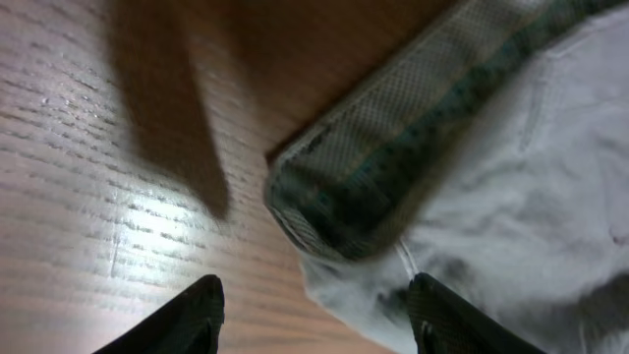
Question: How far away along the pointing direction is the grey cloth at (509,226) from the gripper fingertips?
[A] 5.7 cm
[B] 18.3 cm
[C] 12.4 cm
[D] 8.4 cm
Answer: A

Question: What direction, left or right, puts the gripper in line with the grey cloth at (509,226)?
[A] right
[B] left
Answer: A

